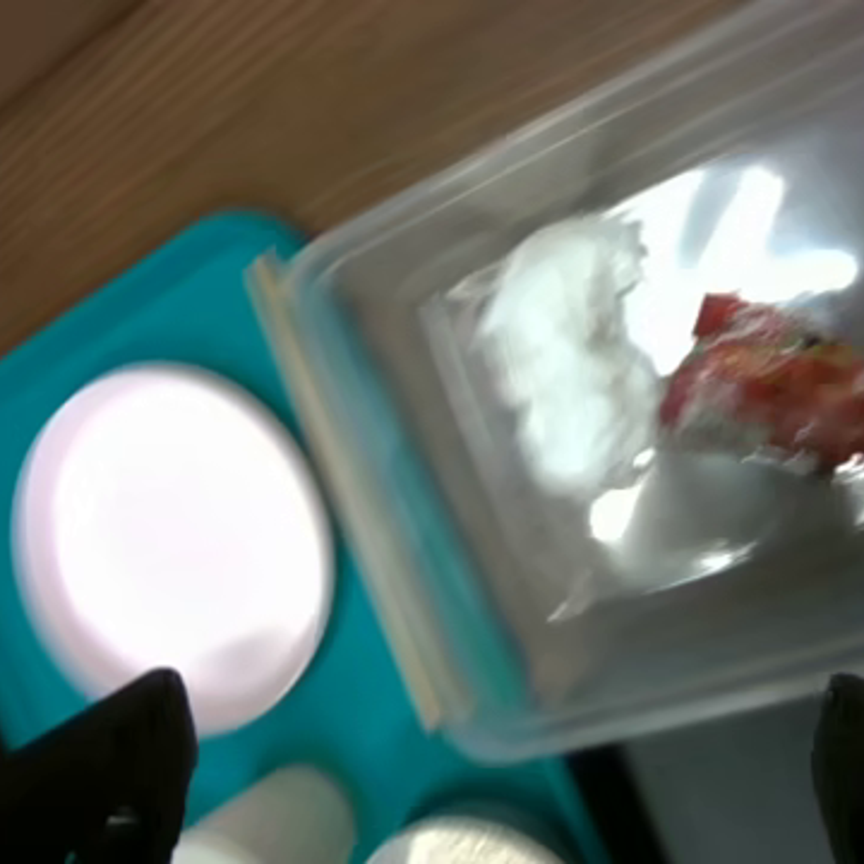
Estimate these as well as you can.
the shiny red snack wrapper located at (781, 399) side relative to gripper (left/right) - Right.
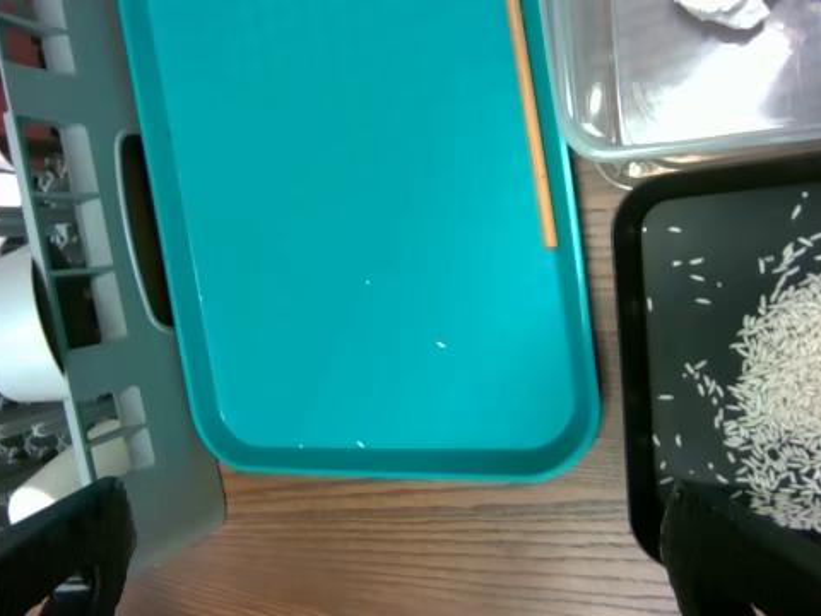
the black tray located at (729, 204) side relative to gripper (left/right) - Right.
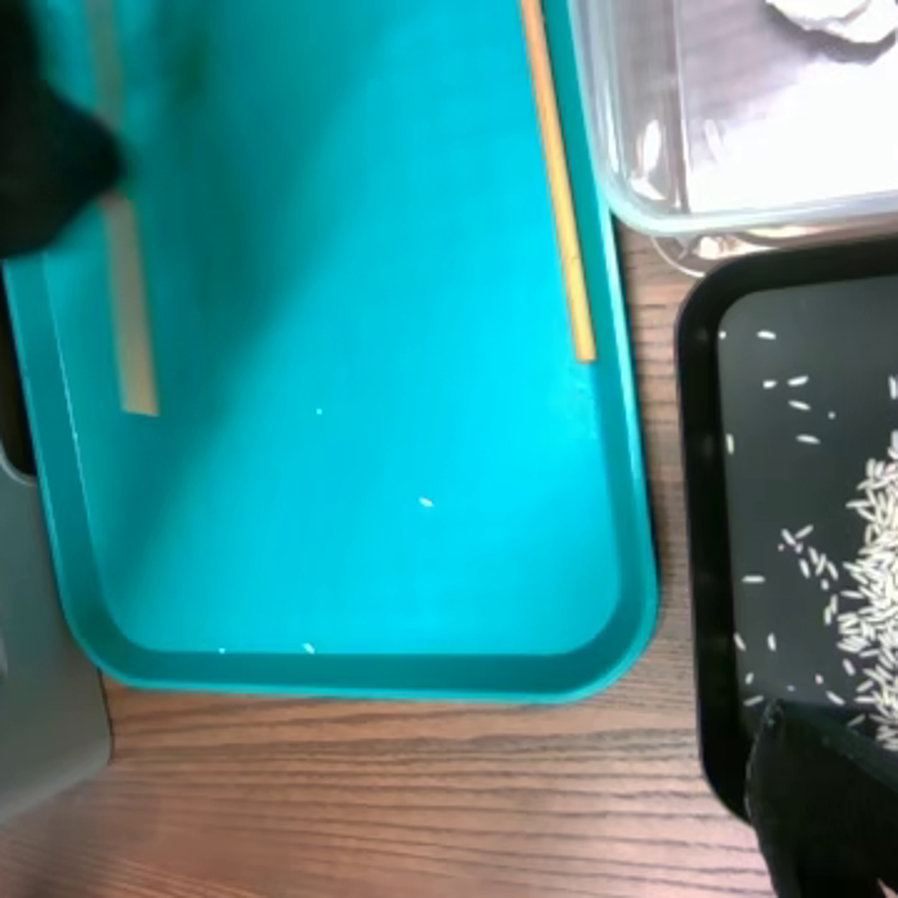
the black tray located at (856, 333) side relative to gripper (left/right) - Right.
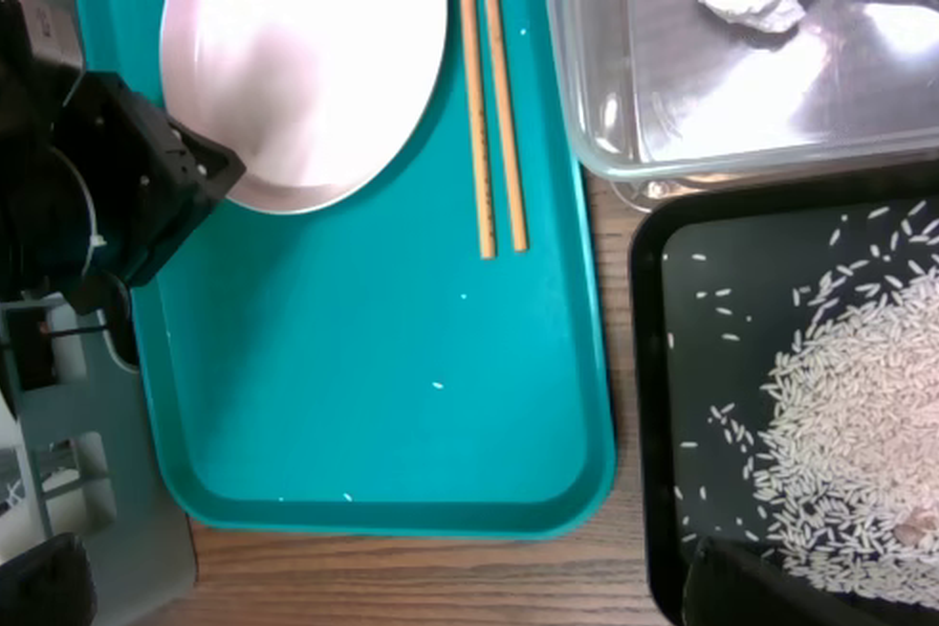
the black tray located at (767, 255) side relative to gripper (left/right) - Right.
